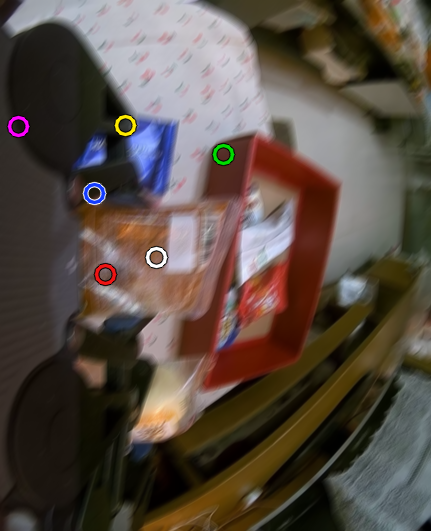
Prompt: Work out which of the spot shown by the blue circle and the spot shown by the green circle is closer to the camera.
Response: spot shown by the blue circle

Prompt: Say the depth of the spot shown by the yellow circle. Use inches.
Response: 3.2

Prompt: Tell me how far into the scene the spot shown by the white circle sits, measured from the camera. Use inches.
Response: 5.3

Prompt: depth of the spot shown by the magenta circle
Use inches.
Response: 1.4

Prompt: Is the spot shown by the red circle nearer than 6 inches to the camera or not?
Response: yes

